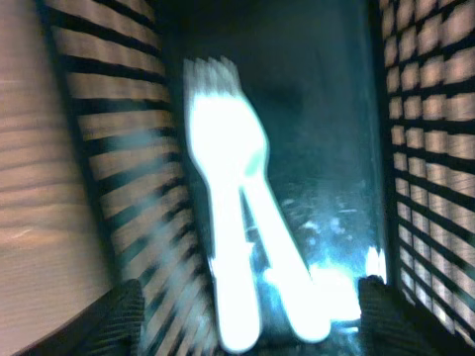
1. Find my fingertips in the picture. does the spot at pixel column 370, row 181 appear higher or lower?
Higher
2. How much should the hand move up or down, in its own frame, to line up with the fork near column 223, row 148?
Up 11 mm
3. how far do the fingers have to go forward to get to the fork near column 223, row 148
~90 mm
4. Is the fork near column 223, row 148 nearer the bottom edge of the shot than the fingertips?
No
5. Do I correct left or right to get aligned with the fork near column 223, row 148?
Left
